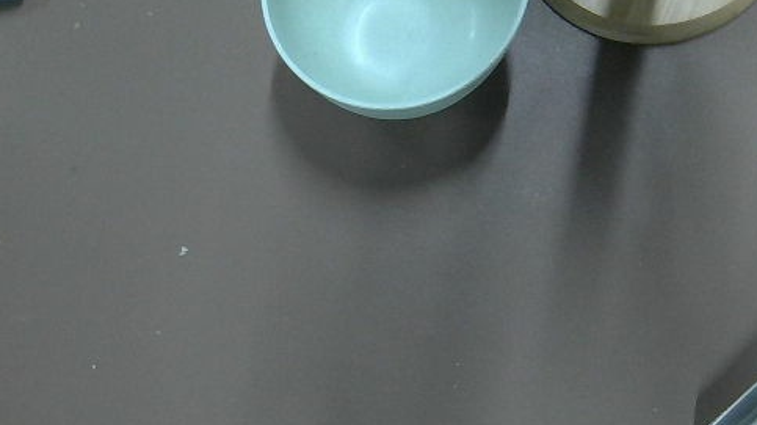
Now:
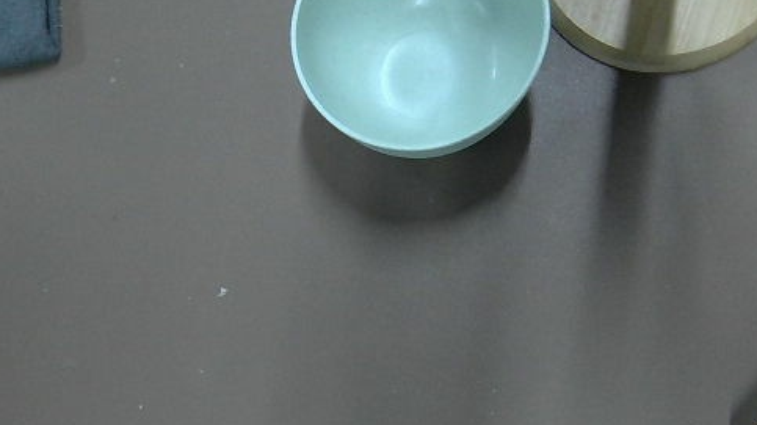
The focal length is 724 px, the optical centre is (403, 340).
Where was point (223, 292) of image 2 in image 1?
[184, 252]
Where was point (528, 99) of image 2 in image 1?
[506, 64]
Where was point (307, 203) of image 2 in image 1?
[275, 162]
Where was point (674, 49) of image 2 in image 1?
[659, 19]
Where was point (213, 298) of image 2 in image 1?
[175, 258]
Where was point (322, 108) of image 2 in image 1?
[292, 64]
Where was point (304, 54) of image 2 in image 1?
[276, 7]
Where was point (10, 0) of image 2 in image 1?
out of view
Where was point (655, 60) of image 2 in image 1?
[639, 30]
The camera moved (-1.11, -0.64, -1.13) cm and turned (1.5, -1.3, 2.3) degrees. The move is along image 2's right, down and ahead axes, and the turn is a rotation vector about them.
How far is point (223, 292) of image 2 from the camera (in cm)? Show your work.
In image 1: (184, 252)
Lens distortion: small
With the camera's turn undone = (184, 252) rotated by (-1.5, 1.3, -2.3) degrees = (199, 280)
Disparity in x = 199 - 223 = -24 px
Pixels from centre = 199 - 403 = -204 px
Depth = (focal length * move right - pixels from centre * move ahead) / disparity = (724 * (-1.11) - (-204) * (-1.13)) / (-24) = (-803.64 - 230.52) / (-24) = -1034.16 / (-24) = 43.1 cm
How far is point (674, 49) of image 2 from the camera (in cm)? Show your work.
In image 1: (659, 19)
Lens distortion: small
With the camera's turn undone = (659, 19) rotated by (-1.5, 1.3, -2.3) degrees = (662, 29)
Disparity in y = 29 - 49 = -20 px
Pixels from centre = 29 - 340 = -311 px
Depth = (focal length * move down - pixels from centre * move ahead) / disparity = (724 * (-0.64) - (-311) * (-1.13)) / (-20) = (-463.36 - 351.43) / (-20) = -814.79 / (-20) = 40.7 cm
